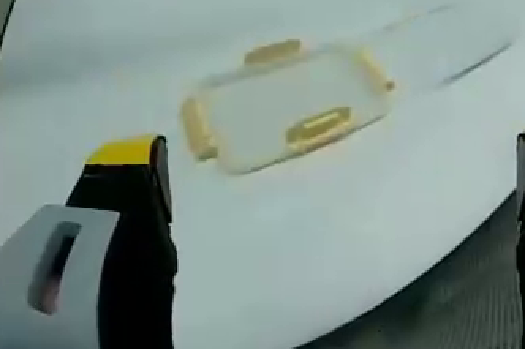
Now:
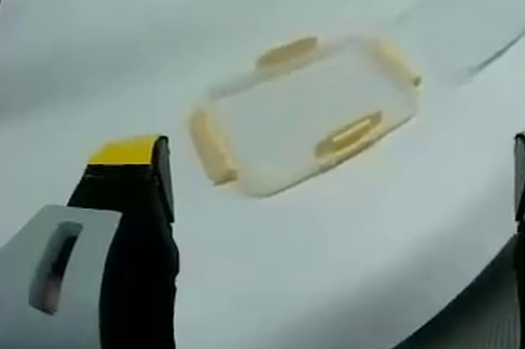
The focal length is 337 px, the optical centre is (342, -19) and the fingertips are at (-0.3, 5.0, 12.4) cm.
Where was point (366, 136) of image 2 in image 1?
[335, 129]
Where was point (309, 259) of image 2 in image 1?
[273, 233]
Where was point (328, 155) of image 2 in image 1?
[298, 141]
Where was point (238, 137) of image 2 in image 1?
[222, 122]
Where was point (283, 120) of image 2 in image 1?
[264, 110]
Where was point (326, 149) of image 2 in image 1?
[297, 135]
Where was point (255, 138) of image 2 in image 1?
[237, 124]
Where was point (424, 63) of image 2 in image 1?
[400, 71]
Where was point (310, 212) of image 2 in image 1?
[283, 192]
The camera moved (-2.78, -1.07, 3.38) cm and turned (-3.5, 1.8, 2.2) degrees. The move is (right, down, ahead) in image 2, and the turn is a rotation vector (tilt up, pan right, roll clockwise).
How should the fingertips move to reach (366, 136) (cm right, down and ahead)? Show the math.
Match in image 1: (335, 129)
Lens distortion: large, but it has little effect on this depth
Without the rotation = (335, 129) rotated by (3.5, -1.8, -2.2) degrees = (330, 106)
Parallax in x = 330 - 366 = -36 px
Pixels from centre = 330 - 342 = -12 px
Depth = (focal length * move right - pixels from centre * move ahead) / parallax = (337 * (-2.78) - (-12) * 3.38) / (-36) = (-936.86 - (-40.56)) / (-36) = -896.3 / (-36) = 24.9 cm
Right of the camera ≈ 1.9 cm
Down from the camera ≈ 12.5 cm
Offset = (right, down, depth) - fingertips = (1.9, 12.5, 24.9) - (-0.3, 5.0, 12.4) = (2.2, 7.5, 12.5) cm
Between the fingers? no
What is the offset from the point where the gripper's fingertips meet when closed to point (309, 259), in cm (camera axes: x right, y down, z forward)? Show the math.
Match in image 1: (273, 233)
Lens distortion: too large to triangulate
Depth ≈ 16.6 cm
Right of the camera ≈ -2.2 cm
Down from the camera ≈ 18.6 cm
Offset = (right, down, depth) - fingertips = (-2.2, 18.6, 16.6) - (-0.3, 5.0, 12.4) = (-1.9, 13.6, 4.2) cm
Between the fingers? no
